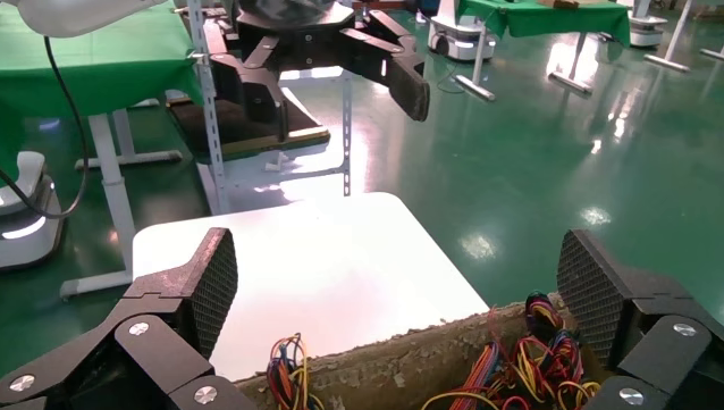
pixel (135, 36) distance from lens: 1.52 metres.
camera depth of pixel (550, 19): 3.33 metres.
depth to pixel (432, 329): 0.44 metres.
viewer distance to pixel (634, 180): 2.66 metres.
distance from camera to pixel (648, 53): 4.91 metres.
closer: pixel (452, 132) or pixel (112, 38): Pixel (112, 38).
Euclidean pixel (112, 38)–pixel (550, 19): 2.83 metres.
